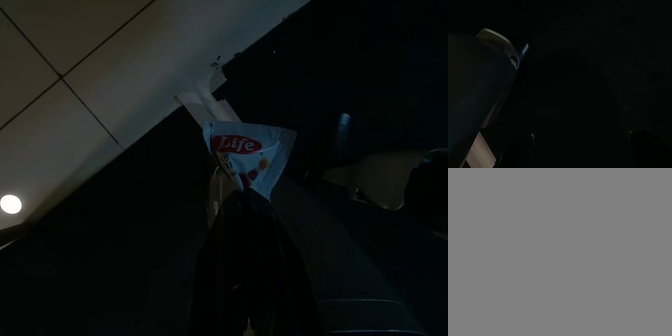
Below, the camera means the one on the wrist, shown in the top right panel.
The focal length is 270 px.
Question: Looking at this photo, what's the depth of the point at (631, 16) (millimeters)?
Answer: about 491 mm

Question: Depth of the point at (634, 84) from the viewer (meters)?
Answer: about 0.501 m

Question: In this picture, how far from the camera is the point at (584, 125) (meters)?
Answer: about 0.503 m

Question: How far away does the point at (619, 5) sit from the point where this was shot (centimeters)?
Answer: about 48.9 cm

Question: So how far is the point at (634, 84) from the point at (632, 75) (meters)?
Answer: about 0.017 m

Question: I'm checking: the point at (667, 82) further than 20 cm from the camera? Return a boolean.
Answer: true

